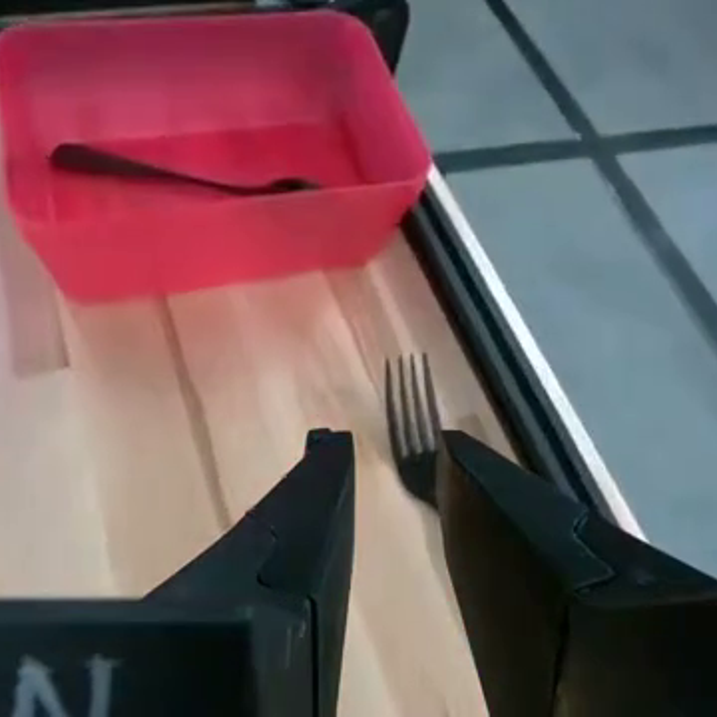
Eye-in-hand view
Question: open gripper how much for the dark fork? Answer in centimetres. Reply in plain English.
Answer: In reality, the dark fork is 2.6 cm wide.

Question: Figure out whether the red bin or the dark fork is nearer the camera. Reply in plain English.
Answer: Between the dark fork and the red bin, the one that comes first in depth is the dark fork.

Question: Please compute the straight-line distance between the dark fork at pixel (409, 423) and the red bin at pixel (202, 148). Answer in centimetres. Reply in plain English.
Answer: The distance from the dark fork to the red bin is 20.0 cm.

